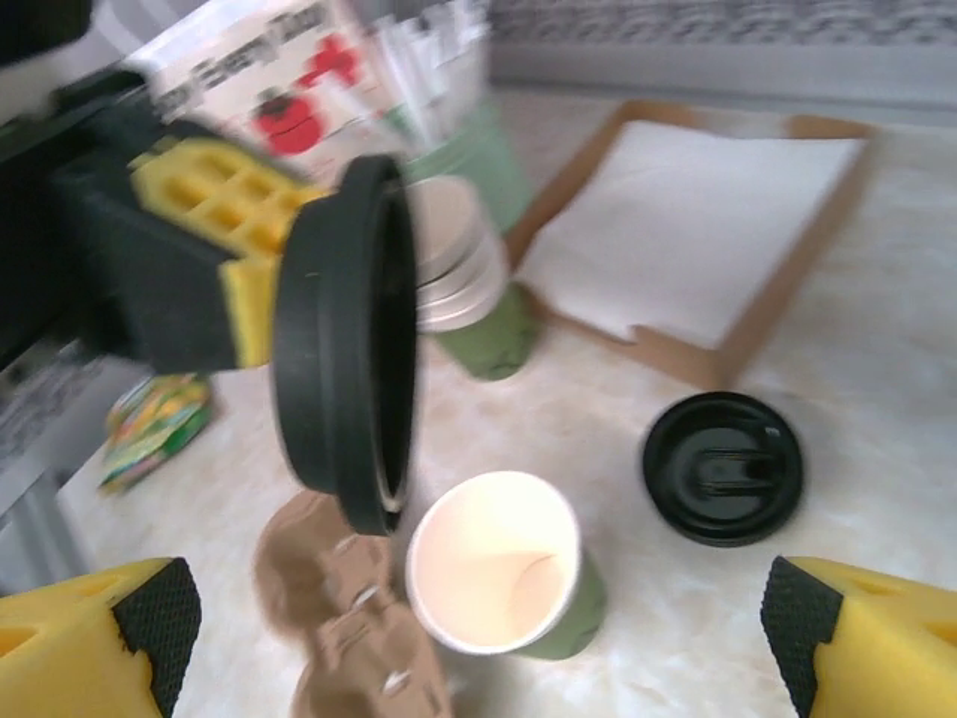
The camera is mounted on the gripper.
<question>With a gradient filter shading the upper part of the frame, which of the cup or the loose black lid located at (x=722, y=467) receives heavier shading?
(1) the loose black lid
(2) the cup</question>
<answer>(1) the loose black lid</answer>
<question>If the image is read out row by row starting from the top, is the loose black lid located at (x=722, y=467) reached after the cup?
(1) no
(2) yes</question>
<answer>(1) no</answer>
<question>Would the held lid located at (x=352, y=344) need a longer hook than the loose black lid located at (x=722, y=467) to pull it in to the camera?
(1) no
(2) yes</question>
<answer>(1) no</answer>
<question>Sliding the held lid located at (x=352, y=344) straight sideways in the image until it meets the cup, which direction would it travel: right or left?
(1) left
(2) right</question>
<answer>(2) right</answer>
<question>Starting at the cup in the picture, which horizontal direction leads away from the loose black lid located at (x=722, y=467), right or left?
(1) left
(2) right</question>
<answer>(1) left</answer>
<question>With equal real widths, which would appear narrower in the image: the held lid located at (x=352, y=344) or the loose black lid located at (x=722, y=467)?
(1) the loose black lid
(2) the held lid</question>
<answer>(1) the loose black lid</answer>
